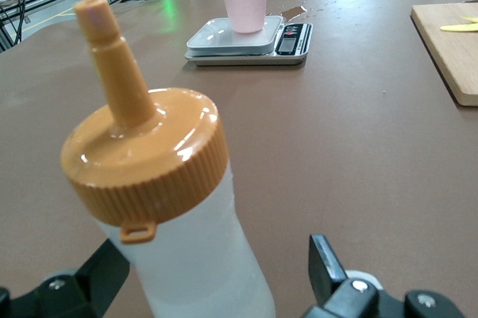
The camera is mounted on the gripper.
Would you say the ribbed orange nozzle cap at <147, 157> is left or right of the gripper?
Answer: left
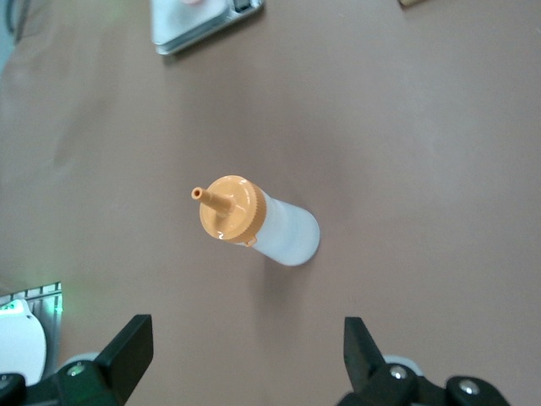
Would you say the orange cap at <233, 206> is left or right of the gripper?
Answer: left
